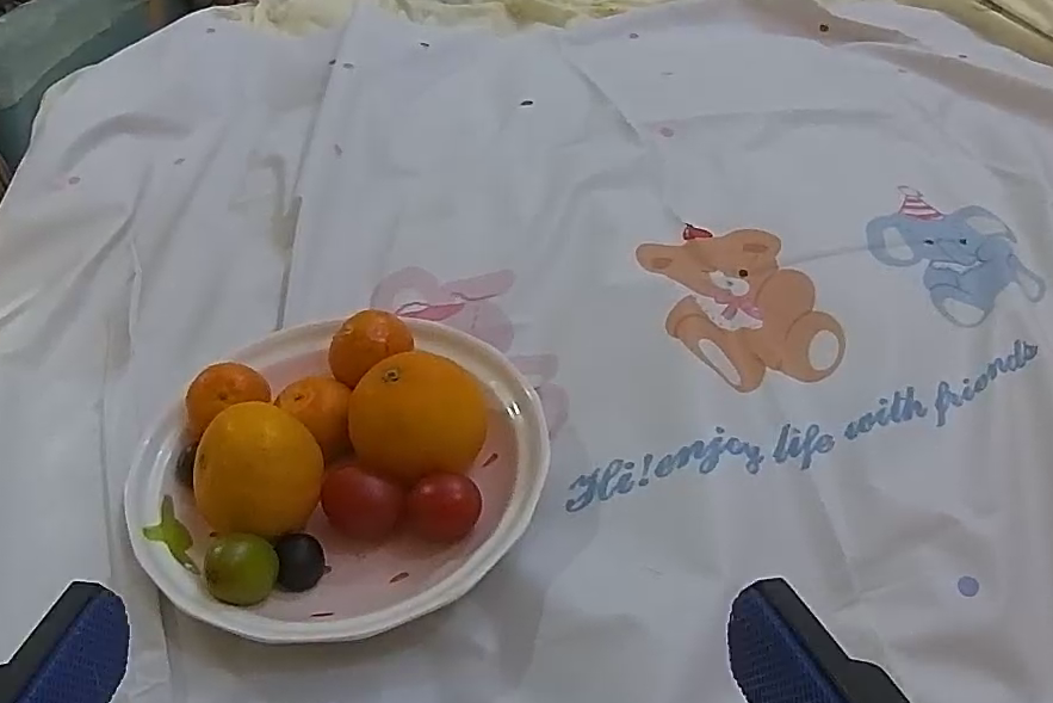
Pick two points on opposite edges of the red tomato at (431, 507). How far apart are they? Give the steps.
Actual size ≈ 3.2 cm
Opposite edges: (404, 507), (481, 507)
Size in the image = 481 - 404 = 77 px
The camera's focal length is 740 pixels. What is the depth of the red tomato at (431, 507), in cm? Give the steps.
Distance from the camera = focal length · actual size / size in the image = 740 · 3.2 / 77 = 30.8 cm
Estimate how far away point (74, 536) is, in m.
0.32
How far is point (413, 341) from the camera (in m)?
0.38
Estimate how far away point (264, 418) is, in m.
0.31
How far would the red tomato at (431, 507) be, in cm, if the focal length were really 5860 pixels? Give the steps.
Distance from the camera = focal length · actual size / size in the image = 5860 · 3.2 / 77 = 243.5 cm
